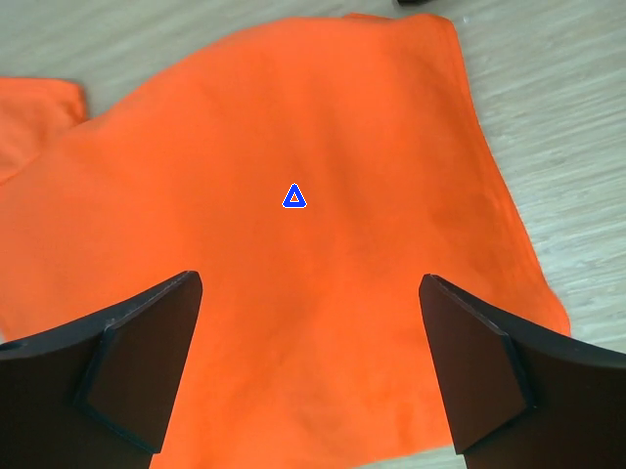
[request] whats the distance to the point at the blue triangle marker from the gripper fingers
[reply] roughly 8.2 inches
